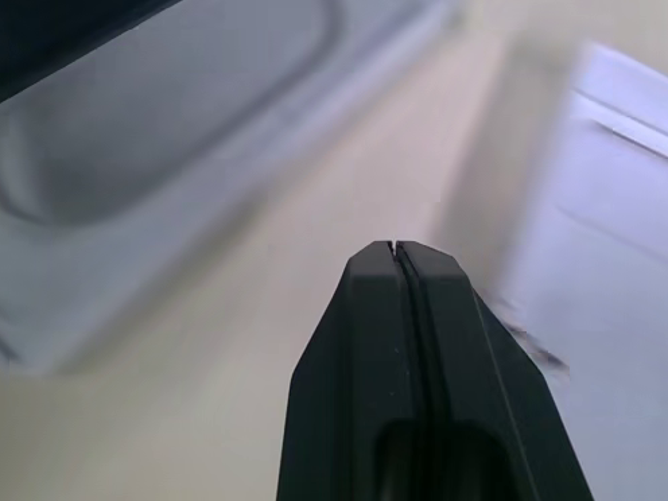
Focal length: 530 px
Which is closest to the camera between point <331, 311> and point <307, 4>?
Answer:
point <331, 311>
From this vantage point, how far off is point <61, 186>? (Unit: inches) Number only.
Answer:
6.1
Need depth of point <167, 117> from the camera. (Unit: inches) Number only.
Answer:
6.5
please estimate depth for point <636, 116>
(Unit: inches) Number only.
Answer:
7.3
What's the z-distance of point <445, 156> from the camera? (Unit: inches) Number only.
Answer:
6.8
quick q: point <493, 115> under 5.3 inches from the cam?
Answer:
no
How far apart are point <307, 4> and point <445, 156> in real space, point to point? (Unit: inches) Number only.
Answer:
2.9
